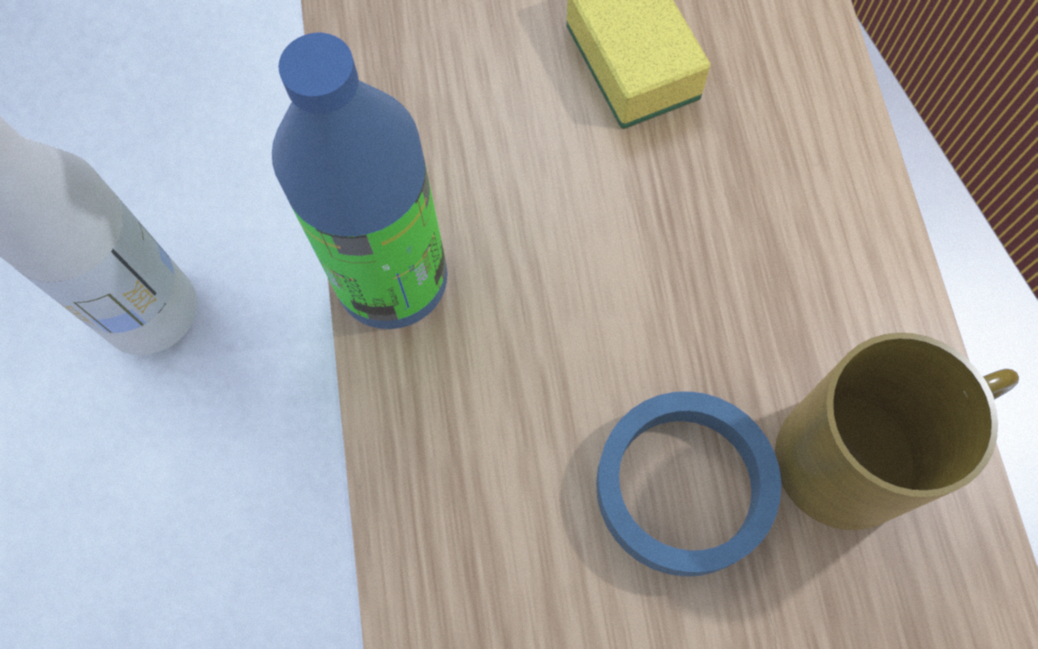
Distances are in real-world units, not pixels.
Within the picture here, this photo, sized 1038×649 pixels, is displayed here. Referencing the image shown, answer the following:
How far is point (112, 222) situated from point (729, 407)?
0.34m

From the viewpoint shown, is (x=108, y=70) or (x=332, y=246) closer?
(x=332, y=246)

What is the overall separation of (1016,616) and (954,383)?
14.5 centimetres

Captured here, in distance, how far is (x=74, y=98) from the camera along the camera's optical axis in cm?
64.7

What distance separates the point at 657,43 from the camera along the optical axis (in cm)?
60.6

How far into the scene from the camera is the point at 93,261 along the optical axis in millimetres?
476

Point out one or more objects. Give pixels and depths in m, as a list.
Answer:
- bottle (358, 186): 0.433 m

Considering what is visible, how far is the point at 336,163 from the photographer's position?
423mm

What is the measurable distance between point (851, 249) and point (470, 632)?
0.32 m

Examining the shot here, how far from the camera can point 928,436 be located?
20.71 inches

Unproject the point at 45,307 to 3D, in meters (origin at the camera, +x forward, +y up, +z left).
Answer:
(0.597, 0.011, 0.289)

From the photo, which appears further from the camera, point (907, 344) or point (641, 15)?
point (641, 15)

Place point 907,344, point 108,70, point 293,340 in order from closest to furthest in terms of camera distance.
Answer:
point 907,344
point 293,340
point 108,70

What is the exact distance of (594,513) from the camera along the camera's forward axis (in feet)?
1.79

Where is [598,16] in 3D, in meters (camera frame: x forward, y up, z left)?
(0.614, 0.193, -0.050)

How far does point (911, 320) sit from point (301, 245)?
37.3 centimetres

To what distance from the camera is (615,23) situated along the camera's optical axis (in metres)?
0.61

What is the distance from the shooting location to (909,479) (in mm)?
547
